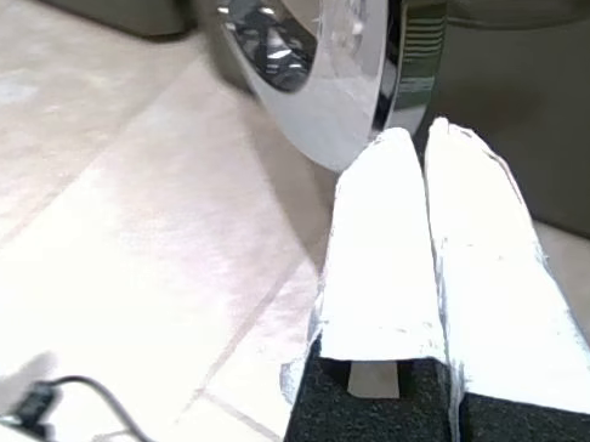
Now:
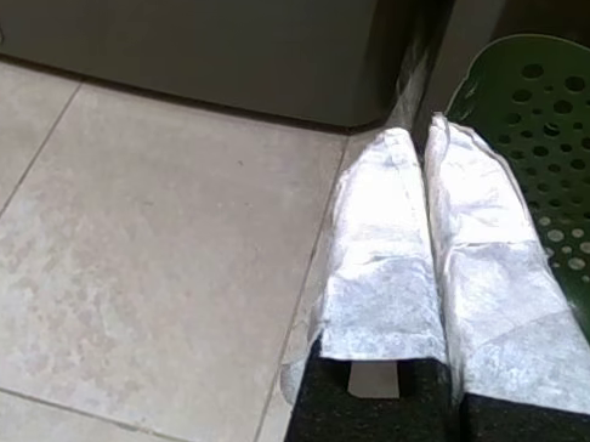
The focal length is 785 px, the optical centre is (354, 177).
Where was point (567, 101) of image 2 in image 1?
out of view
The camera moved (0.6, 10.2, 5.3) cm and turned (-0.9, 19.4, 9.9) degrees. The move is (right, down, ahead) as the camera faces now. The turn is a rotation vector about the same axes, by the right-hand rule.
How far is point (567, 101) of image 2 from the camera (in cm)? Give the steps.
Same point in image 1: out of view, so can't triangulate
Depth by eye ≈ 70.5 cm
